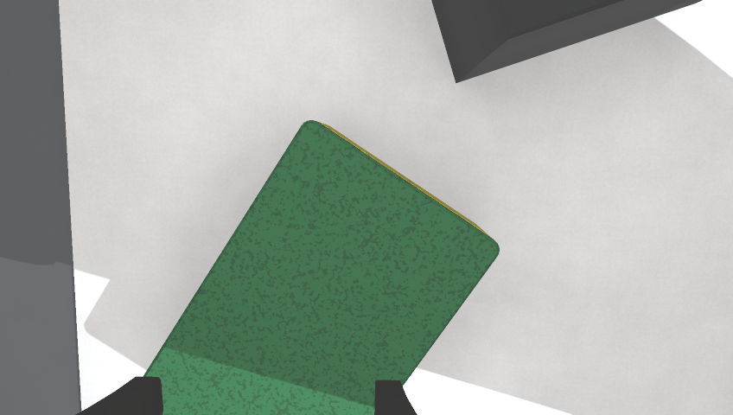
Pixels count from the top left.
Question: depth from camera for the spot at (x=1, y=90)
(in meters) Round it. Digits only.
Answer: 0.18

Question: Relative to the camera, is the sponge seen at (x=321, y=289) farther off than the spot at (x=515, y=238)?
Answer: No.

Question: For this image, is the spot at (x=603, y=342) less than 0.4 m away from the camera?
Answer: Yes.

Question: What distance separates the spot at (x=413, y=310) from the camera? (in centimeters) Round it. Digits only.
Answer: 15

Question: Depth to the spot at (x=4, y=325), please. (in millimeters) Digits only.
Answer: 190

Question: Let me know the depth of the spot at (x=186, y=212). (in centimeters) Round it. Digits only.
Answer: 18

